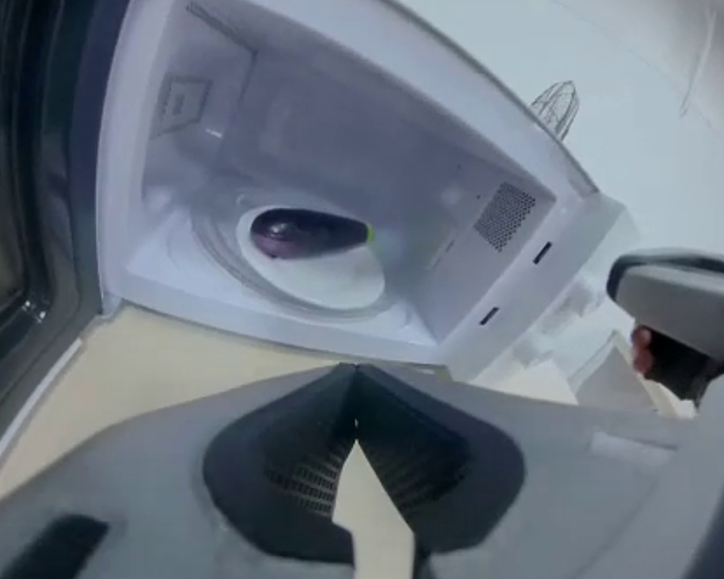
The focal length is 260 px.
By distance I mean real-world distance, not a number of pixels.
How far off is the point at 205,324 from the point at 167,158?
0.522 feet

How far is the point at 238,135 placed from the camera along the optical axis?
1.006 ft

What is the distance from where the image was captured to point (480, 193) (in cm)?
25.5

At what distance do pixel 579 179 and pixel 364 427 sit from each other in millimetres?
230

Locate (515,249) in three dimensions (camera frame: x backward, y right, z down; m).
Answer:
(-0.212, 0.134, -0.031)

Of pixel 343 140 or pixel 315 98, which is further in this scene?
pixel 343 140

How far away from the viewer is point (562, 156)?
0.486 feet

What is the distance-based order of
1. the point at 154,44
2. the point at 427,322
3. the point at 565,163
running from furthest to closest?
1. the point at 427,322
2. the point at 565,163
3. the point at 154,44

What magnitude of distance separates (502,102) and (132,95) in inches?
7.92

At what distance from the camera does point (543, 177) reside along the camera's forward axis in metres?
0.160

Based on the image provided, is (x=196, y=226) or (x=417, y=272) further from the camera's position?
(x=417, y=272)

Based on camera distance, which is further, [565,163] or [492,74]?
[565,163]

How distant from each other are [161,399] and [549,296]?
0.319 m

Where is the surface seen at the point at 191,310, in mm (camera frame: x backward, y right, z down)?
(-181, -127, 20)

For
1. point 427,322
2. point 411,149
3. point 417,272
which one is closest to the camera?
point 427,322

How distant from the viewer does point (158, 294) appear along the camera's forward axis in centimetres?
16.7

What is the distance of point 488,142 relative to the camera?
137 millimetres

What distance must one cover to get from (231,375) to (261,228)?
0.120m

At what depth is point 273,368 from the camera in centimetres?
22.1

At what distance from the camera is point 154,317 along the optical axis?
187 mm

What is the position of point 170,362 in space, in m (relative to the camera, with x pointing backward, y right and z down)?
(-0.176, -0.143, 0.061)

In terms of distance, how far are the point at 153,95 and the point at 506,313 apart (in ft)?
1.050

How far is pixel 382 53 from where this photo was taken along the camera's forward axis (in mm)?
94
